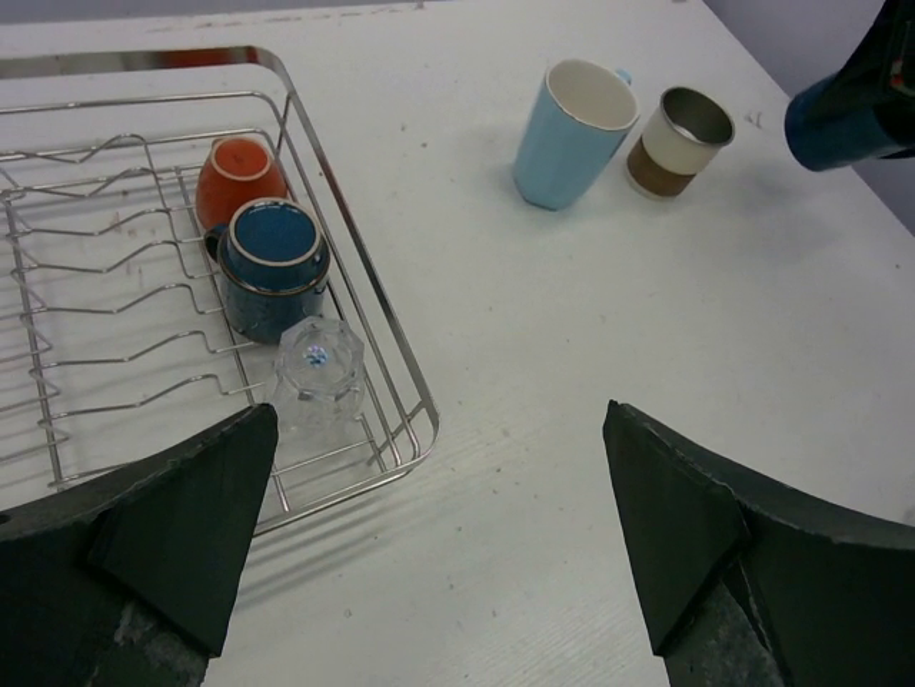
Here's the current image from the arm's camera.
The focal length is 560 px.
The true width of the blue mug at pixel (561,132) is 75 mm.
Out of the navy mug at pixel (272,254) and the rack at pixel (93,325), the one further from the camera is the rack.
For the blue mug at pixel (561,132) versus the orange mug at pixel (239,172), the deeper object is the blue mug.
